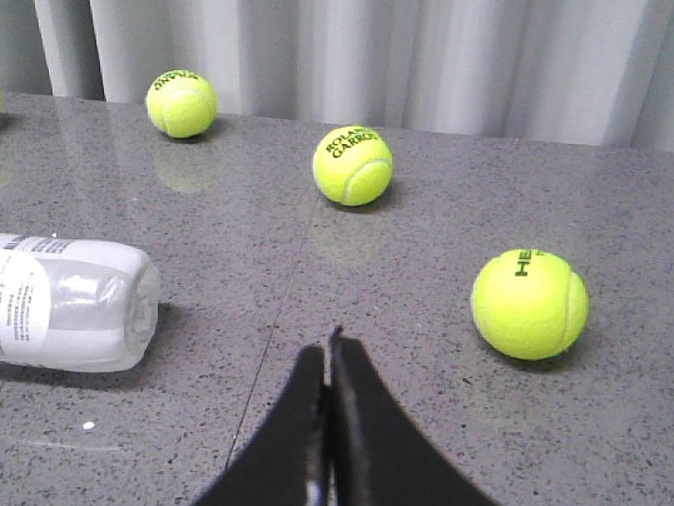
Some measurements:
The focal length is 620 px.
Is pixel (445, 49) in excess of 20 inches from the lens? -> yep
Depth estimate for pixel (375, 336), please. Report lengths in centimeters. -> It's about 40.1 centimeters away.
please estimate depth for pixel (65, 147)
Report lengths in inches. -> Somewhere near 23.6 inches.
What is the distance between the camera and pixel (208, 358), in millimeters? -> I'd estimate 378 millimeters.
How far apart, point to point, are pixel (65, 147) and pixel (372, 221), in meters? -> I get 0.319 meters.
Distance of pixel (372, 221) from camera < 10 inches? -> nope
